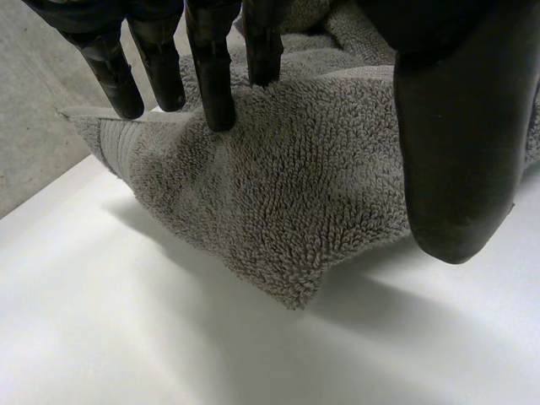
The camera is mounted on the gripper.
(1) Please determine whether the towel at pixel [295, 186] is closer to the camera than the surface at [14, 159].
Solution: Yes.
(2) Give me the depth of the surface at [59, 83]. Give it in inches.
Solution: I'd say 21.8 inches.
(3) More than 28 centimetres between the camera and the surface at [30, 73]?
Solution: Yes.
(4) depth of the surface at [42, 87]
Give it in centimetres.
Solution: 53.9 centimetres or so.
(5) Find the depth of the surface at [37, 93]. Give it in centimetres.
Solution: Depth: 53.6 centimetres.
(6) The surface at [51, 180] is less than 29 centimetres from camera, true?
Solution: No.
